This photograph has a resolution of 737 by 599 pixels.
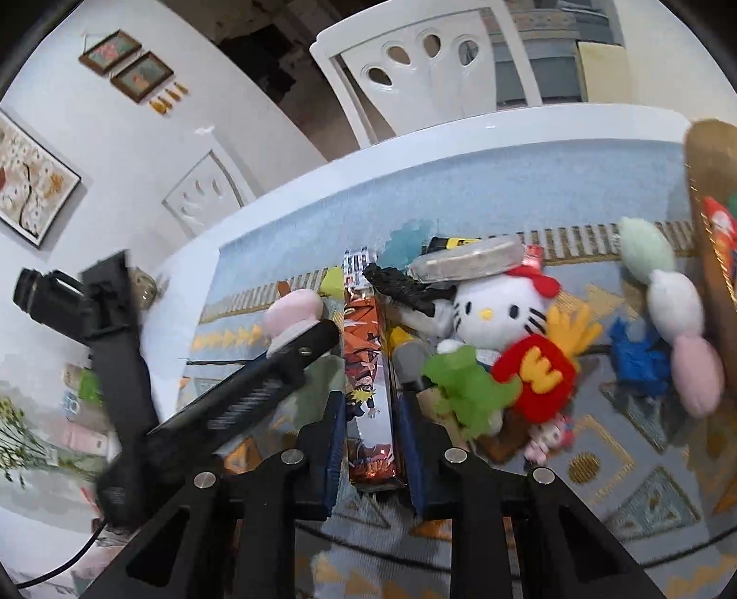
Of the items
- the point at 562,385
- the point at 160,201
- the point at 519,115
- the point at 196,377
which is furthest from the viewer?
the point at 160,201

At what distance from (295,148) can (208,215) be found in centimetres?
91.5

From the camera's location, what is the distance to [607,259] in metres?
0.14

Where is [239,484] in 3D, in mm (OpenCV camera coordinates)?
(-37, 51, 63)

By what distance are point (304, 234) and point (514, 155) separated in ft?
0.76

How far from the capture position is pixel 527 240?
0.17 m

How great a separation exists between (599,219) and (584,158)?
72mm

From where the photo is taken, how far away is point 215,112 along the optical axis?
88.9cm

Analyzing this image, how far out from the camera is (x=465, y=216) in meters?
0.21

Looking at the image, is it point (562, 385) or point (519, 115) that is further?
point (519, 115)

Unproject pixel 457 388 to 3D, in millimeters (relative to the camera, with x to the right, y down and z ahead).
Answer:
(37, 36, 111)

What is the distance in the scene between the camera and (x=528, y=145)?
0.21 m

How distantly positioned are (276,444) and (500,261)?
203mm

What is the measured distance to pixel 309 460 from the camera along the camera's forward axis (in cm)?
7.6

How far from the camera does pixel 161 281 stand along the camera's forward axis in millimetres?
591

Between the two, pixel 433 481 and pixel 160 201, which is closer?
pixel 433 481

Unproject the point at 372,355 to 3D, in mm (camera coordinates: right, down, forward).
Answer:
(2, 25, 127)

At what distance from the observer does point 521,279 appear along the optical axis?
0.404ft

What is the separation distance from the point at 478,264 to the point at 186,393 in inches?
14.72

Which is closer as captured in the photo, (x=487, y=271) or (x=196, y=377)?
(x=487, y=271)

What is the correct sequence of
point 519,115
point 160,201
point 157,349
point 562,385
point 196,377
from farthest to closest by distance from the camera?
point 160,201 > point 157,349 > point 196,377 > point 519,115 > point 562,385

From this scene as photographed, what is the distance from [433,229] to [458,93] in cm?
43.6

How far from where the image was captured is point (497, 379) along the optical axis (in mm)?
107
